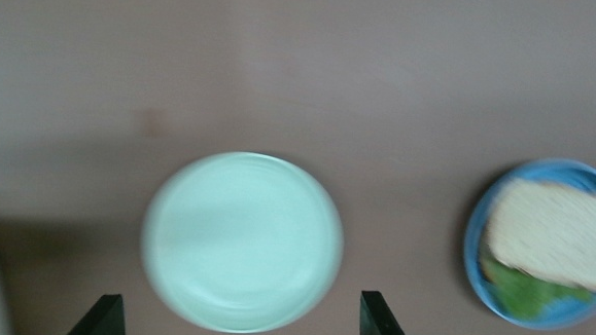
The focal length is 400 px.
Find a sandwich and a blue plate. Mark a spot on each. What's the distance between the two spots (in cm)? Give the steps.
Sandwich: pixel (546, 233), depth ≈ 45.4 cm
Blue plate: pixel (472, 256), depth ≈ 45.4 cm
Gap across the image ≈ 8.9 cm
Depth gap = 45.4 - 45.4 = 0.0 cm
Straight-line distance = sqrt(gap across the image^2 + depth gap^2) = sqrt(8.9^2 + 0.0^2) = 8.9 cm
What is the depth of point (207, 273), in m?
0.437
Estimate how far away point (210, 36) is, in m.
0.412
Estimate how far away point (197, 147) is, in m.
0.426
